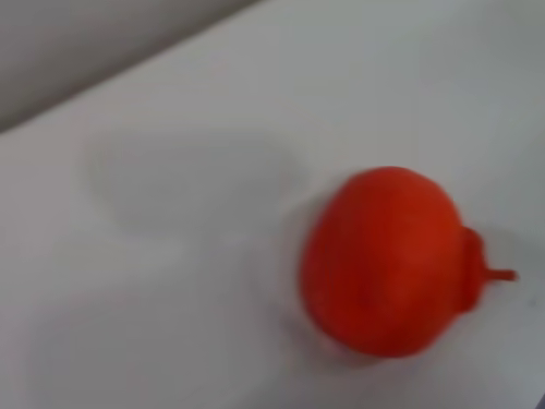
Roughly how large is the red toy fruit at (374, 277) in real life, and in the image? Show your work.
Physical size ≈ 8.1 cm
Edge pixels: (319, 326), (455, 208)
Size in the image = √((455 − 319)² + (326 − 208)²) = 180 px
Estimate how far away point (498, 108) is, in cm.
36.4
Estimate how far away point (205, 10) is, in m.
0.380
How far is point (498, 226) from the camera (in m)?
0.341
